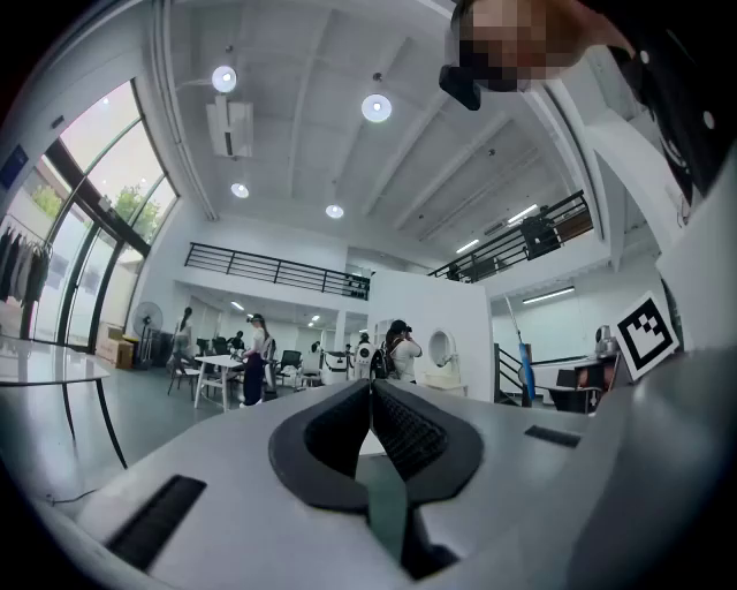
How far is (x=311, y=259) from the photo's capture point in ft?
18.04

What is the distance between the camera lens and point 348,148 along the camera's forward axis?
382.4 cm

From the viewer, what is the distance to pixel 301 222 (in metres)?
5.58

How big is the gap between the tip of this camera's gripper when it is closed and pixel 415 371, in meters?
3.26

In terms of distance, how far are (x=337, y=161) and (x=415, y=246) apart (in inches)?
179.53

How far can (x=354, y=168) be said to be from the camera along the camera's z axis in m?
4.66

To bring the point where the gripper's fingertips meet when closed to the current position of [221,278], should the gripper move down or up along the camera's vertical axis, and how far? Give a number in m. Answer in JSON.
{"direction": "up", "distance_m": 0.509}

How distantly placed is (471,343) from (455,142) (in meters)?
5.16

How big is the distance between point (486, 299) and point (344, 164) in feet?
16.20

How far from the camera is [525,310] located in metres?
3.98

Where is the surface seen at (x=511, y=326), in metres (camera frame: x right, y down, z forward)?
(4.097, 0.941, 4.194)

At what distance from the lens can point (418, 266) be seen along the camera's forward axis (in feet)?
25.43

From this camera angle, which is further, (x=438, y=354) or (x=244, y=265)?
(x=244, y=265)

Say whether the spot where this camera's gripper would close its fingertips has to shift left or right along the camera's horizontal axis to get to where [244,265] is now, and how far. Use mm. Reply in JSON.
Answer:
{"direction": "left", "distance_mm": 3819}

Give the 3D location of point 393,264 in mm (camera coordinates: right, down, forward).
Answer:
(1055, -1393, 7969)

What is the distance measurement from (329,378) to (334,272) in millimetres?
3238

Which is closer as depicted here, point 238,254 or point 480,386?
point 480,386

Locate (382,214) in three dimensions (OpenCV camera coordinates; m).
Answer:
(0.483, -3.122, 6.459)

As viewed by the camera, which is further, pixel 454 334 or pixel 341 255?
pixel 341 255

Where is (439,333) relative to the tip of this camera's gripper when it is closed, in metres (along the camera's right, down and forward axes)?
(1.093, 0.578, 2.534)

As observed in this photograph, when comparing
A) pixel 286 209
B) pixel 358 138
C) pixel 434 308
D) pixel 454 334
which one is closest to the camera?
pixel 454 334

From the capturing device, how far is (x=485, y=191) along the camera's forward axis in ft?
15.14

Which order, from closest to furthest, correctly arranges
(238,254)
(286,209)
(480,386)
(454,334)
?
(480,386) < (454,334) < (238,254) < (286,209)

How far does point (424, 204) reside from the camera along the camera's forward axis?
574.7 cm

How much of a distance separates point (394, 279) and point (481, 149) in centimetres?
458.7

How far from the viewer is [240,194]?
12.571 feet

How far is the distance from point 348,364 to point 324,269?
9.927ft
